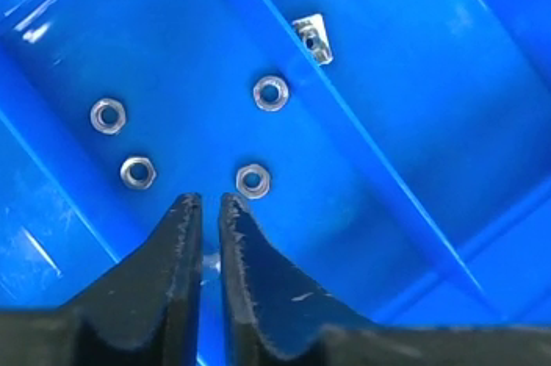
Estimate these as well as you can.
If a robot wrongly reported which side of the silver nut at pixel (108, 114) the round nut at pixel (251, 177) is on, what did it report, left or right?
a) right
b) left
b

If the column index for the round nut at pixel (251, 177) were accidentally copied from the silver nut at pixel (108, 114), would it be too large or too small, with columns numbered left to right?
a) too large
b) too small
b

If you scatter-plot the objects' pixel coordinates on matplotlib's default y-up axes without inverting them, which of the round nut at pixel (251, 177) or the silver nut at pixel (108, 114) is plotted lower?
a) the round nut
b) the silver nut
b

